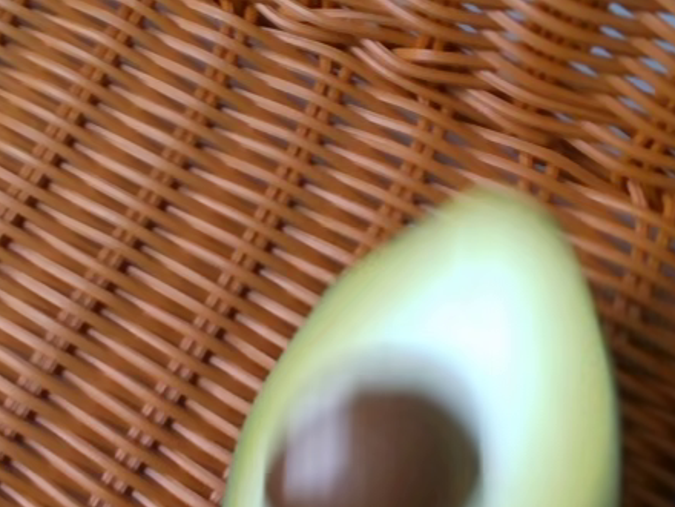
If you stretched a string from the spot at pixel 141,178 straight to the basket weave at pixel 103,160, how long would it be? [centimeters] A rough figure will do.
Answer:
1
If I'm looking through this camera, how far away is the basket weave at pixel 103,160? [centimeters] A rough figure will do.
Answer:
20
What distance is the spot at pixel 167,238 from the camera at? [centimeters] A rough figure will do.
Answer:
19
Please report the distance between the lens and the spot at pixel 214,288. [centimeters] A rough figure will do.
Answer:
19
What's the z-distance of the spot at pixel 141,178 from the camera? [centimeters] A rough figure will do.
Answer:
19
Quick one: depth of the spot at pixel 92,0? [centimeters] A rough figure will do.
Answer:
20
